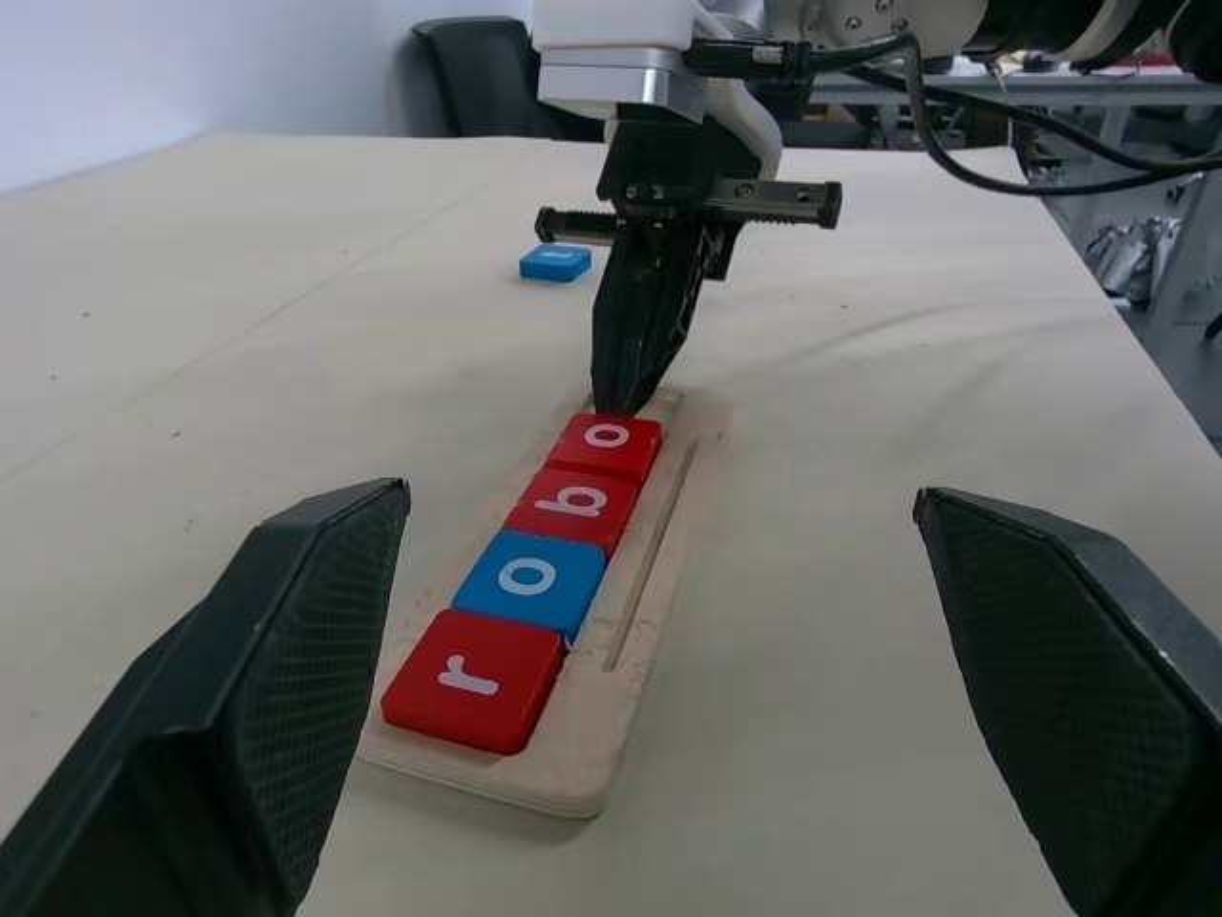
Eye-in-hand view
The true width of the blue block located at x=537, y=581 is 3.2cm.
